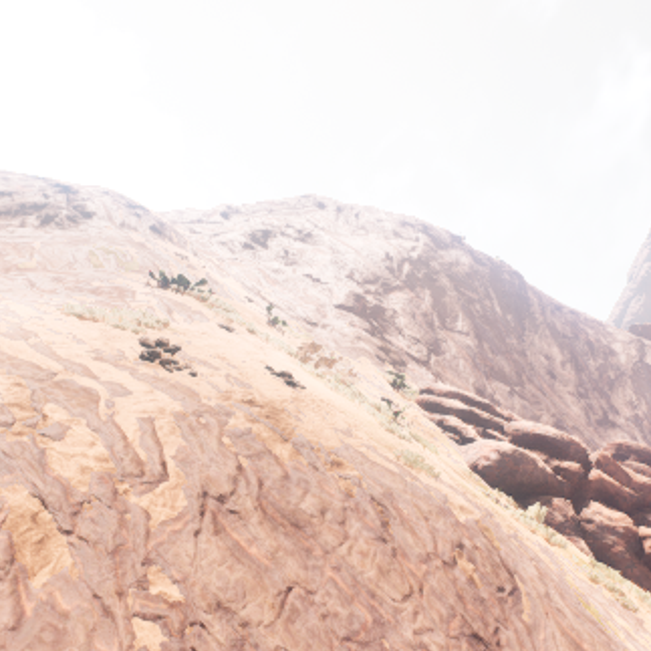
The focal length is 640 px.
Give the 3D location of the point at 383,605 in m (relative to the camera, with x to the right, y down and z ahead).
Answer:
(0.54, 2.55, 5.73)

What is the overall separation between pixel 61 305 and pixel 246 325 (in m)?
5.77

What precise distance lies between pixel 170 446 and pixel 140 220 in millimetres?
18338

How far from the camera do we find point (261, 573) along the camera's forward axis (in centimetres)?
521

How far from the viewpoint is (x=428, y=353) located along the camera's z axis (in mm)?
27849

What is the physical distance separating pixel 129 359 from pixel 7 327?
139 cm

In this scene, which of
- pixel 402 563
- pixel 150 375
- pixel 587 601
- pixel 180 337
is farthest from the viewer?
pixel 180 337

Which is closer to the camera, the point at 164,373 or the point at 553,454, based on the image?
the point at 164,373

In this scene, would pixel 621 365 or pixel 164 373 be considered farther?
pixel 621 365

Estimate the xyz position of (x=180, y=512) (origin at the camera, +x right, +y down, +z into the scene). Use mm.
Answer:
(-1177, 1549, 5274)

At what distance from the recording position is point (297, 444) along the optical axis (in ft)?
24.6

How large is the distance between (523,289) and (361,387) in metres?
34.1

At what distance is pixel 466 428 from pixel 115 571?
570 inches

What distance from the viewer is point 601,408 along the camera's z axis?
42343 millimetres

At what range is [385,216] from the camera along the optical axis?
132 feet

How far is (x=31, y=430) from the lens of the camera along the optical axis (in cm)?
520

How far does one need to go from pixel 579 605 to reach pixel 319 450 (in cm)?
386

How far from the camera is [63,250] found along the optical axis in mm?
16084

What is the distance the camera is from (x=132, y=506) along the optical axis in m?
5.01

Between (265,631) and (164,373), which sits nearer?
(265,631)

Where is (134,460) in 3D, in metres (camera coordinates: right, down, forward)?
(-1.63, 1.18, 5.57)

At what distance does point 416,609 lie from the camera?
19.5 feet

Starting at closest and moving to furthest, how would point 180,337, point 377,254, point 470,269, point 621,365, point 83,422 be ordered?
1. point 83,422
2. point 180,337
3. point 377,254
4. point 470,269
5. point 621,365
